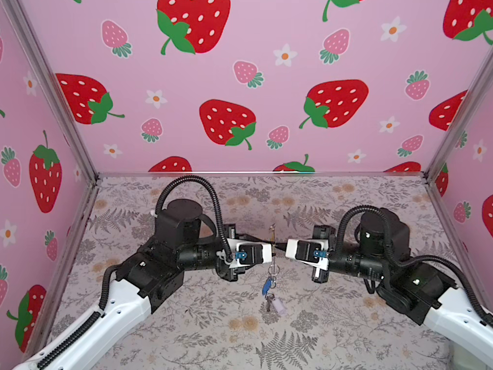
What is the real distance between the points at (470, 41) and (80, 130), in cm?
114.3
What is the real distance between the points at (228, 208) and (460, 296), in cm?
74.3
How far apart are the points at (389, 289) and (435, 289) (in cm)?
6.3
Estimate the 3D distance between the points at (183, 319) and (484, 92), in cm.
103.2
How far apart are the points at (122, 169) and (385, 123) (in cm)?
89.7
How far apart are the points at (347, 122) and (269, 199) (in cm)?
34.6
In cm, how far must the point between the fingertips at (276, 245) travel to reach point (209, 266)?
14.1
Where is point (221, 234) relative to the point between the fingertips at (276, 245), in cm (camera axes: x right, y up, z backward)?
-9.6, 3.1, 13.3
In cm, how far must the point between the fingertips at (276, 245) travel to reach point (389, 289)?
21.7
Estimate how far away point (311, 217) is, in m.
1.13
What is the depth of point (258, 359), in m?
0.85
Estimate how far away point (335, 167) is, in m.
1.28
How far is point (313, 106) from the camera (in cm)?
108.3
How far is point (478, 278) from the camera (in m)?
1.04
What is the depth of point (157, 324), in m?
0.91
